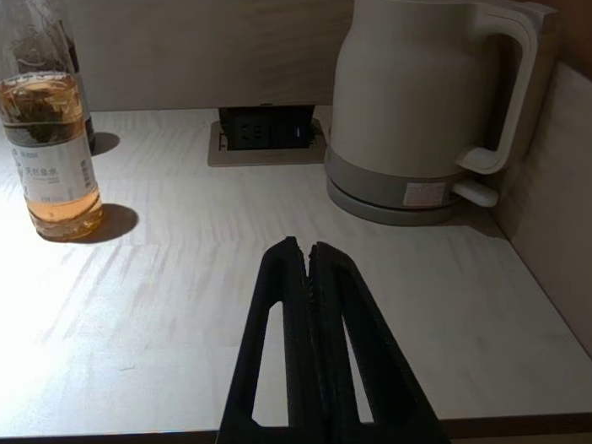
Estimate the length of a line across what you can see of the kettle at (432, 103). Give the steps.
Physical size ≈ 16.7 cm
Opposite edges: (335, 85), (535, 122)
Apparent size = sqrt((535 - 335)^2 + (122 - 85)^2) = 203 px
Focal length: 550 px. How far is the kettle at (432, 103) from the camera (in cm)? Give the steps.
Depth = focal length * physical size / apparent size = 550 * 16.7 / 203 = 45.2 cm
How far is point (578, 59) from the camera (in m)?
0.387
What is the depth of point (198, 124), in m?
0.691
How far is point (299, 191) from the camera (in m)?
0.554
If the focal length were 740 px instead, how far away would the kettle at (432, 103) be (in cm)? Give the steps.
Depth = focal length * physical size / apparent size = 740 * 16.7 / 203 = 60.9 cm
